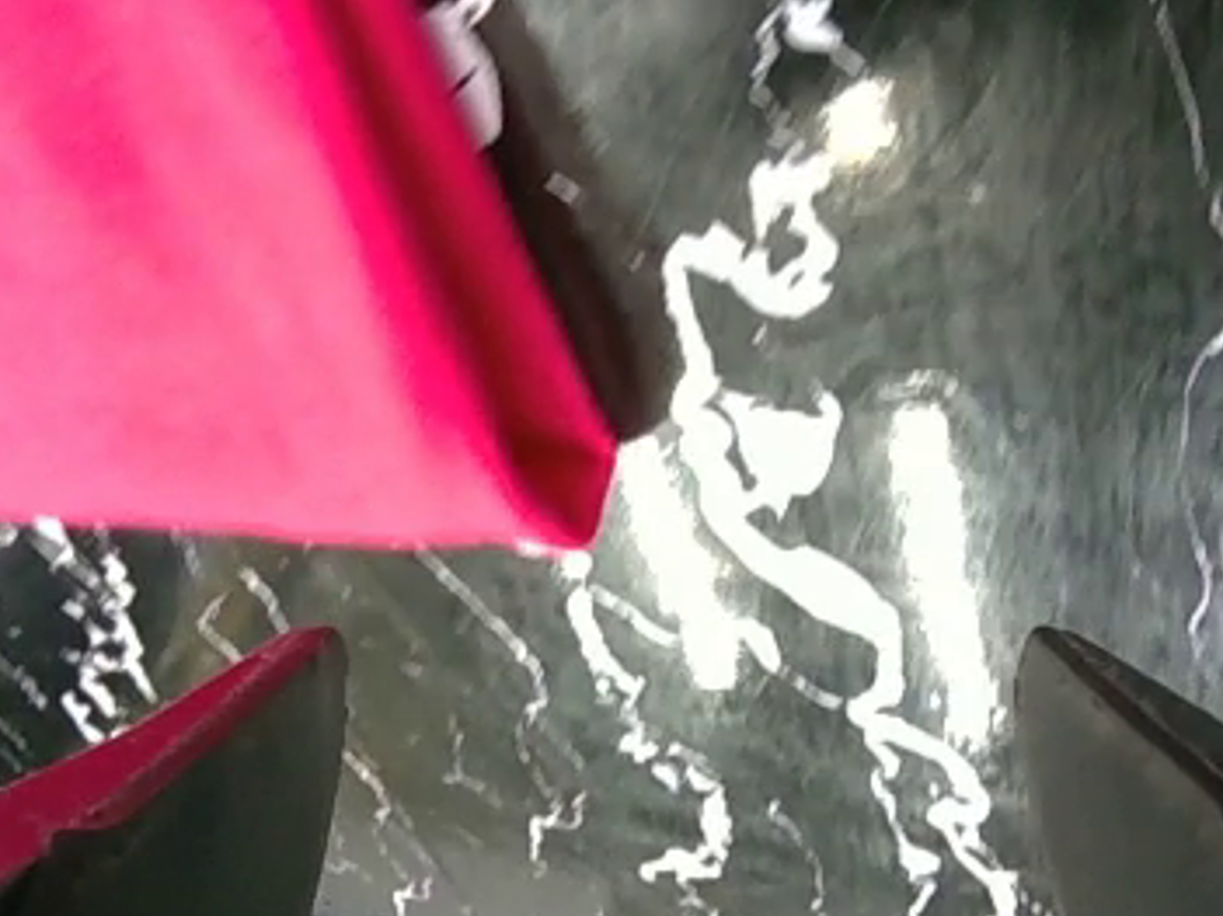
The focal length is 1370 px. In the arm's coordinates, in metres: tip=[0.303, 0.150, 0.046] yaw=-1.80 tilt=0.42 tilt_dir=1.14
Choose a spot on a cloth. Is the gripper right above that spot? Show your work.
Cloth: pixel (26, 168)
Going straight down, the gripper lands at: (799, 434)
Gap right in the picture ≈ -0.092 m
Gap up in the picture ≈ 0.030 m
Picture right, in the arm's axes = (cos(yaw), sin(yaw)) = (cos(-1.80), sin(-1.80)) = (-0.227, -0.974)
Picture up, in the arm's axes = (-sin(yaw), cos(yaw)) = (0.974, -0.227)
Move = gap right × picture right + gap up × picture up = -0.092 × (-0.227, -0.974) + 0.030 × (0.974, -0.227) = (0.050, 0.083) m
Goal = tip + move = (0.303, 0.150) + (0.050, 0.083) = (0.353, 0.233) m
Length of the move = √(0.050² + 0.083²) = 0.097 m
Lined up (within 0.02 m)? 0.097 ≥ 0.02, so no
